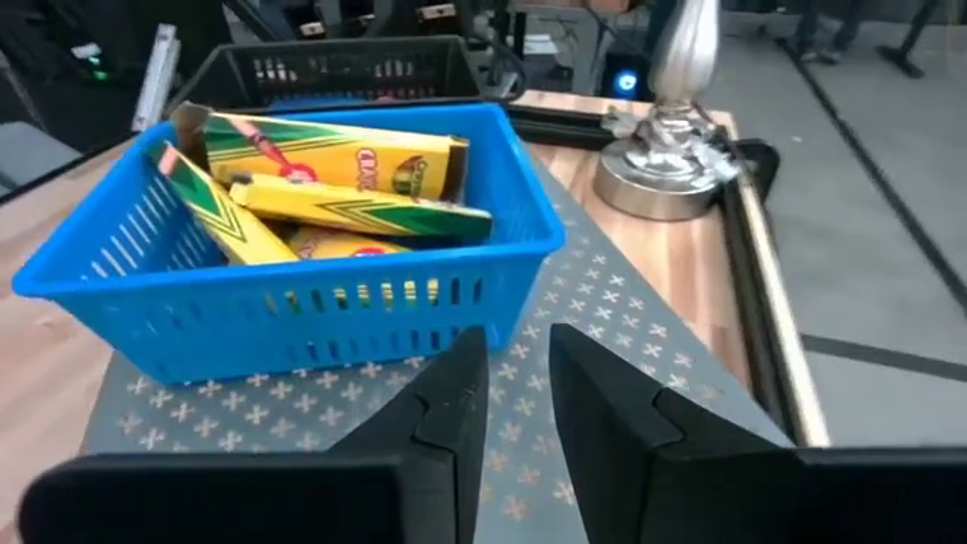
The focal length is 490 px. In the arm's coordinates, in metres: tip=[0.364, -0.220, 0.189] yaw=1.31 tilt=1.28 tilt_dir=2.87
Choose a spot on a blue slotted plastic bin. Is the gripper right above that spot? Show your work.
Blue slotted plastic bin: at (302, 287)
Going straight down, the gripper lands at: (513, 494)
Error right in the picture ≈ -0.064 m
Error up in the picture ≈ 0.038 m
Picture right, in the arm's axes = (cos(yaw), sin(yaw)) = (cos(1.31), sin(1.31)) = (0.258, 0.966)
Picture up, in the arm's axes = (-sin(yaw), cos(yaw)) = (-0.966, 0.258)
Move = error right × picture right + error up × picture up = -0.064 × (0.258, 0.966) + 0.038 × (-0.966, 0.258) = (-0.053, -0.052) m
New position = tip + move = (0.364, -0.220) + (-0.053, -0.052) = (0.311, -0.272) m
Length of the move = √((-0.053)² + (-0.052)²) = 0.074 m
Lined up (within 0.02 m)? 0.074 ≥ 0.02, so no
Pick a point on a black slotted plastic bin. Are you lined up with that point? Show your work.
Black slotted plastic bin: at (348, 68)
Going straight down, the gripper lands at: (513, 494)
Error right in the picture ≈ -0.100 m
Error up in the picture ≈ 0.266 m
Picture right, in the arm's axes = (cos(yaw), sin(yaw)) = (cos(1.31), sin(1.31)) = (0.258, 0.966)
Picture up, in the arm's axes = (-sin(yaw), cos(yaw)) = (-0.966, 0.258)
Move = error right × picture right + error up × picture up = -0.100 × (0.258, 0.966) + 0.266 × (-0.966, 0.258) = (-0.283, -0.028) m
New position = tip + move = (0.364, -0.220) + (-0.283, -0.028) = (0.081, -0.248) m
Length of the move = √((-0.283)² + (-0.028)²) = 0.284 m
Lined up (within 0.02 m)? 0.284 ≥ 0.02, so no
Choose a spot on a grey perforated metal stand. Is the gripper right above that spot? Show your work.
Grey perforated metal stand: at (611, 315)
Going straight down, the gripper lands at: (513, 494)
Error right in the picture ≈ 0.043 m
Error up in the picture ≈ 0.075 m
Picture right, in the arm's axes = (cos(yaw), sin(yaw)) = (cos(1.31), sin(1.31)) = (0.258, 0.966)
Picture up, in the arm's axes = (-sin(yaw), cos(yaw)) = (-0.966, 0.258)
Move = error right × picture right + error up × picture up = 0.043 × (0.258, 0.966) + 0.075 × (-0.966, 0.258) = (-0.061, 0.061) m
New position = tip + move = (0.364, -0.220) + (-0.061, 0.061) = (0.303, -0.159) m
Length of the move = √((-0.061)² + 0.061²) = 0.086 m
Lined up (within 0.02 m)? 0.086 ≥ 0.02, so no
